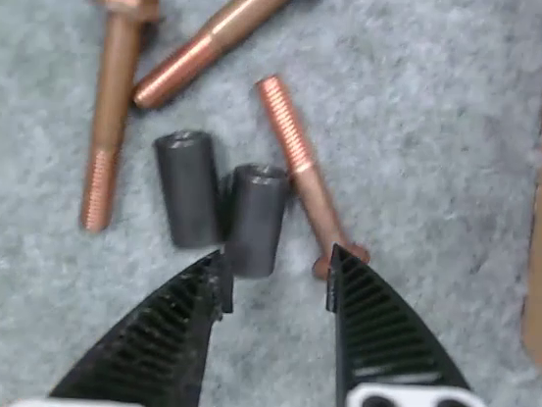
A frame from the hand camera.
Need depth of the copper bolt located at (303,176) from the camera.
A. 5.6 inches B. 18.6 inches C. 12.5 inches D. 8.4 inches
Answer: A.
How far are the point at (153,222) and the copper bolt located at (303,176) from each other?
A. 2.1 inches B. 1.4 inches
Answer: A.
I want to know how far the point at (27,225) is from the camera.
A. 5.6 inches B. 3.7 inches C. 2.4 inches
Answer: A.
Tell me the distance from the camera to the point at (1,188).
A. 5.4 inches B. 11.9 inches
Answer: A.
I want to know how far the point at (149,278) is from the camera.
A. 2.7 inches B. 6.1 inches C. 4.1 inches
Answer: B.
